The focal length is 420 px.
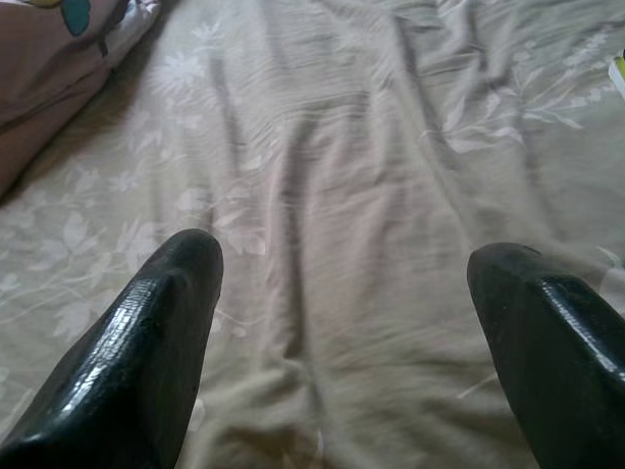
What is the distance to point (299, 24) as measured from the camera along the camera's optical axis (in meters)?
0.53

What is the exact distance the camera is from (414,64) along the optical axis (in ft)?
1.43

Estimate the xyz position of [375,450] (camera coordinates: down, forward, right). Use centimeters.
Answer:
(13.1, 24.3, 3.8)

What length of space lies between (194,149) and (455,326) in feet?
1.03

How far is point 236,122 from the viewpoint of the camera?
44.4cm

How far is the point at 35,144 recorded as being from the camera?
480 mm

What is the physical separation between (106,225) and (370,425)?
308mm

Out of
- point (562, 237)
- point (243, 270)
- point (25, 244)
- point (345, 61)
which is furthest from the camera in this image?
point (345, 61)

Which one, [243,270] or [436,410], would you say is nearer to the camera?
[436,410]

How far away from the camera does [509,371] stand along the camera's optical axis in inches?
3.27

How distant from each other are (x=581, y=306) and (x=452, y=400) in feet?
0.69

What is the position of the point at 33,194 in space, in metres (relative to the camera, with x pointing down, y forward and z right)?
(-0.045, 0.449, -0.311)

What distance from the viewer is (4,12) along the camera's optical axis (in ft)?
1.42

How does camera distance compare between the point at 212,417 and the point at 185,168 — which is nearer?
the point at 212,417

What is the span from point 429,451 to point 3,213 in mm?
478

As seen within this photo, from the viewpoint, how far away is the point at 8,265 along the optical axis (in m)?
0.39

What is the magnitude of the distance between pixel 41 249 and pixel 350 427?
343 mm

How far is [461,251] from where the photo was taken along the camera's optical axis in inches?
11.80

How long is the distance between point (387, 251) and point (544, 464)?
243mm

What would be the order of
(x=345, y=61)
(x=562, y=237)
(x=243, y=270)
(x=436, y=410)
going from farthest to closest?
(x=345, y=61)
(x=243, y=270)
(x=562, y=237)
(x=436, y=410)

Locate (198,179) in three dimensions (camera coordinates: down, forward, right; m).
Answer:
(-0.054, 0.405, -0.114)

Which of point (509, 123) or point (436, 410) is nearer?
point (436, 410)

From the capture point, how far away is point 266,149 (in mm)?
408
